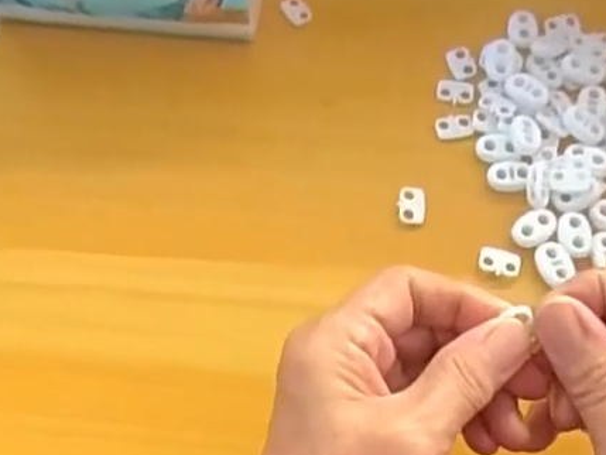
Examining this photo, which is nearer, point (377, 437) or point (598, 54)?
point (377, 437)

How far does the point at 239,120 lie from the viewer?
1.350ft

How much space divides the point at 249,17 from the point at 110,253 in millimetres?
137

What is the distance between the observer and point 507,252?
0.373 m

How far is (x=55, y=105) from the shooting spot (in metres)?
0.407

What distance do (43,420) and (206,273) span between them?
9.8 centimetres

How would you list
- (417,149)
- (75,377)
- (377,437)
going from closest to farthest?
(377,437) → (75,377) → (417,149)

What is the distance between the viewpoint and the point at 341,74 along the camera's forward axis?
1.370 feet

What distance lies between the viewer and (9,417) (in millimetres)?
353

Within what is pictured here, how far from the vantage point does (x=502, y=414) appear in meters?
0.284

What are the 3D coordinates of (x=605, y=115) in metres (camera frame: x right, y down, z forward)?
(0.151, -0.056, 0.400)

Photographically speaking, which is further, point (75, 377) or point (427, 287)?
point (75, 377)

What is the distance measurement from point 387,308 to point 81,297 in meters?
0.162

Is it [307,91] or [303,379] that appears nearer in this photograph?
[303,379]

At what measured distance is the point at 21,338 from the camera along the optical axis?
0.359 metres

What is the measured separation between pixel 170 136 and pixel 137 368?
0.119 metres

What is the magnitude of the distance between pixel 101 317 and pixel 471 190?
0.608 ft

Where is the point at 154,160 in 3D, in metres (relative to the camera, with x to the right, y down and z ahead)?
(-0.075, -0.034, 0.403)

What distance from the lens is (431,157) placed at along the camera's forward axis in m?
0.396

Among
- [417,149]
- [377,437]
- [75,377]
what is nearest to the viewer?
[377,437]

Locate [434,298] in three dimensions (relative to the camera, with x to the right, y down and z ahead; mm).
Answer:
(46, 25, 282)

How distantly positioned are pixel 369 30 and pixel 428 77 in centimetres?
4.3

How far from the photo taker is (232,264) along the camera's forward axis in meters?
0.386
